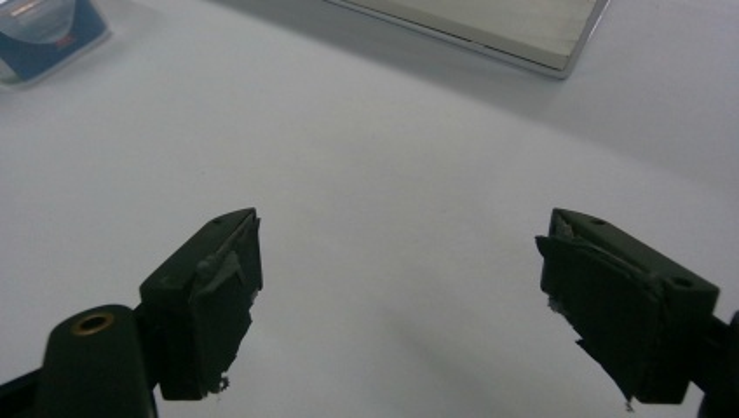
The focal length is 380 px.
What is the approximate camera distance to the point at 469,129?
0.214 metres

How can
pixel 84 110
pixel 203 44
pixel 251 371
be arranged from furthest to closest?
pixel 203 44, pixel 84 110, pixel 251 371

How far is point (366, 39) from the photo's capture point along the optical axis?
10.32 inches

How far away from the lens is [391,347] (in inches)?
6.01

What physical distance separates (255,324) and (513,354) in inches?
4.16

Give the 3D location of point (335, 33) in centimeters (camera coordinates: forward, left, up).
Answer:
(26.7, 2.4, 12.4)

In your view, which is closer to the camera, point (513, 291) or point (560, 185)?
point (513, 291)

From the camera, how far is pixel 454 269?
17.0 cm

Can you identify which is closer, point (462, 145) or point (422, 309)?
point (422, 309)

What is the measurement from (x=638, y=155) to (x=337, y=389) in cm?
19.2

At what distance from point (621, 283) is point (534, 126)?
163 millimetres

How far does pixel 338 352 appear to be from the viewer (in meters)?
0.152

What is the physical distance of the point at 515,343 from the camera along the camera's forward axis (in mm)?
152

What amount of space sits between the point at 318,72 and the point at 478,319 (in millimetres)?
179

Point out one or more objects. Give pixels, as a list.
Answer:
- container (42, 28)

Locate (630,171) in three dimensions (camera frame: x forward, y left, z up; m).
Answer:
(0.195, -0.135, 0.019)

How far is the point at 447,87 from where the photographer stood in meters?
0.233

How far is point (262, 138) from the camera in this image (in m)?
0.215
